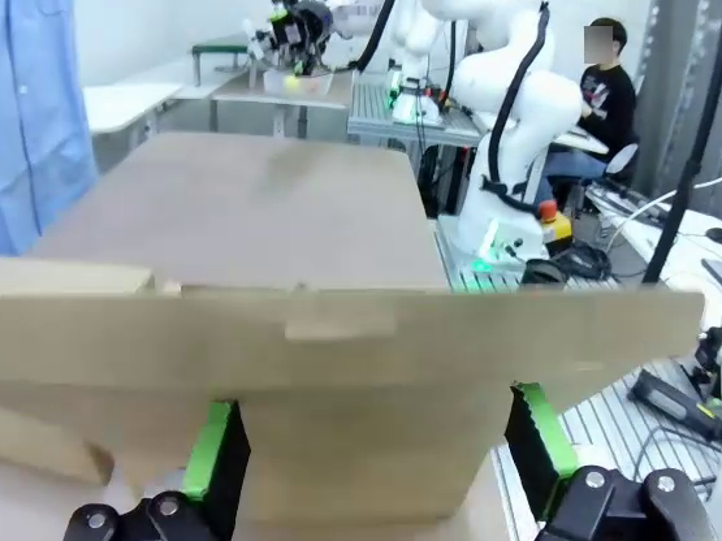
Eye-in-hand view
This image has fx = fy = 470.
Please give distance of pixel column 159, row 532 from pixel column 293, row 156. [centimeters] No need to be exact. Reply in plain English. Around 93 centimeters.
From the camera's point of view, is pixel column 293, row 156 or pixel column 645, row 407 farther away? Reply in plain English. Pixel column 293, row 156 lies farther out.
How far off is pixel column 605, row 190 from whoever took this picture, in centimeters? No need to be exact. Reply in plain English. I'd say 115 centimeters.
For the log: distance between pixel column 224, row 22 and pixel column 324, row 249, in centimeters? No need to be exact. Reply in plain English. Approximately 306 centimeters.
Please tell me the depth of pixel column 159, row 532 as seen from the camera. [centimeters] No need to be exact. Reply in plain English. About 8 centimeters from the camera.
